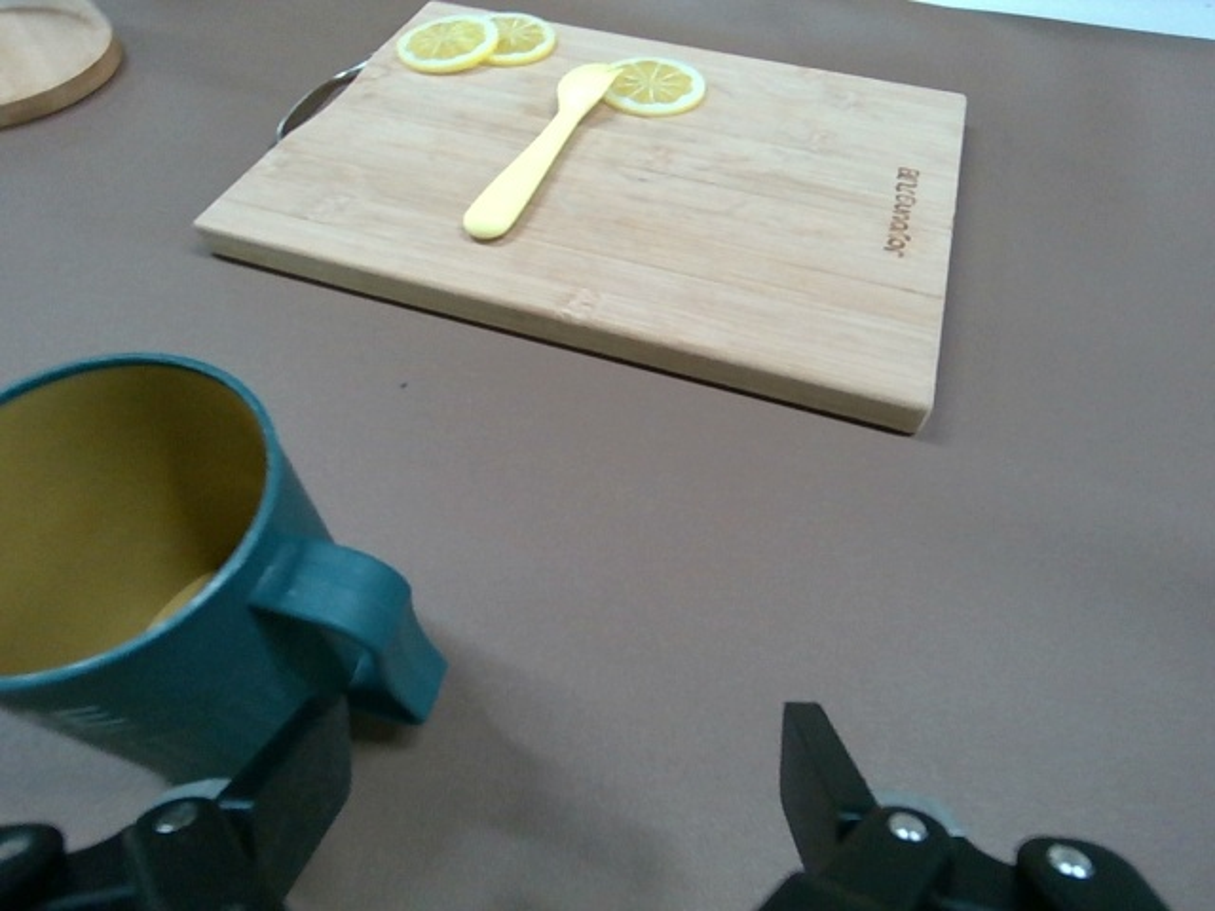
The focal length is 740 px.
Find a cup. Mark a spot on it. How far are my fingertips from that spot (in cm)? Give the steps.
Where the fingertips would meet: at (567, 741), depth ≈ 16.4 cm
Cup: at (128, 669), depth ≈ 13.7 cm
Forward = object depth − fingertip depth = 13.7 − 16.4 = -2.7 cm
Right of the fingertips ≈ -8.1 cm
Down from the fingertips ≈ -2.4 cm
Distance = √(forward² + right² + down²) = √((-2.7)² + (-8.1)² + (-2.4)²) = 8.9 cm
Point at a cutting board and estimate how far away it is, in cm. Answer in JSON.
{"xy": [748, 241], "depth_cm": 33.0}
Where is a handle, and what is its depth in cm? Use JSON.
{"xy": [331, 587], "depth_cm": 15.6}
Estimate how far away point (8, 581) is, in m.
0.18
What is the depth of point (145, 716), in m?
0.15
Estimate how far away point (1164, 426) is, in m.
0.29
